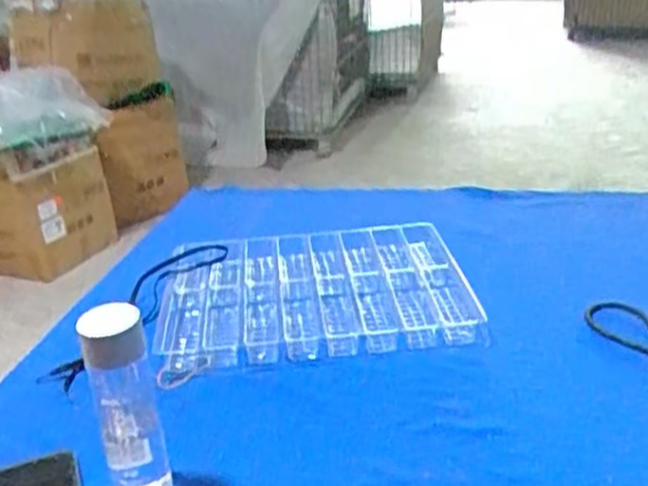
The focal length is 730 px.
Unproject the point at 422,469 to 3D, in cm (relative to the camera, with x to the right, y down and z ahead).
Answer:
(10.5, 24.0, 77.6)

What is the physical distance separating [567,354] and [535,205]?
47.1cm

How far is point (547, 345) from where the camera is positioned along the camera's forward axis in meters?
0.999

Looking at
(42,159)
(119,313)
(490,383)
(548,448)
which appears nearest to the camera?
(119,313)

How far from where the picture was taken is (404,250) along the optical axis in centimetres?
121.2

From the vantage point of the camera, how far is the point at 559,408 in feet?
2.715

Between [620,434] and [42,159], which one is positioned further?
[42,159]

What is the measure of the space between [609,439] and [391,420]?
0.242 m

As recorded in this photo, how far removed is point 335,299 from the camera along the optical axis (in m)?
1.081

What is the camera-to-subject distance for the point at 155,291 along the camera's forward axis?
110.7 centimetres

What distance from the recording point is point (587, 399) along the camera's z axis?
842 millimetres

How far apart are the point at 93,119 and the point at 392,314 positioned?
1891mm

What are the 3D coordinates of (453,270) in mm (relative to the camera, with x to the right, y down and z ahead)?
(193, 40, 1087)

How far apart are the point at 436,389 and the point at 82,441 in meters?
0.442

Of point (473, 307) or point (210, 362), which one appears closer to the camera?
point (210, 362)

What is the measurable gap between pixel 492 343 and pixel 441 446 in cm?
21.1

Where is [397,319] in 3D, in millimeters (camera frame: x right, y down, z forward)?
(105, 109, 1049)

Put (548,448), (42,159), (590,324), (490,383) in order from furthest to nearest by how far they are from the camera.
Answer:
(42,159) > (590,324) > (490,383) > (548,448)

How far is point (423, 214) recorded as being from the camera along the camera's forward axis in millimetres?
1473

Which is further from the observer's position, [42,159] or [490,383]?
[42,159]

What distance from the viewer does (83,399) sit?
933mm

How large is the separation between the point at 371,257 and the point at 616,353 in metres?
0.416

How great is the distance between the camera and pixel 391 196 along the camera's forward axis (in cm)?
151.0
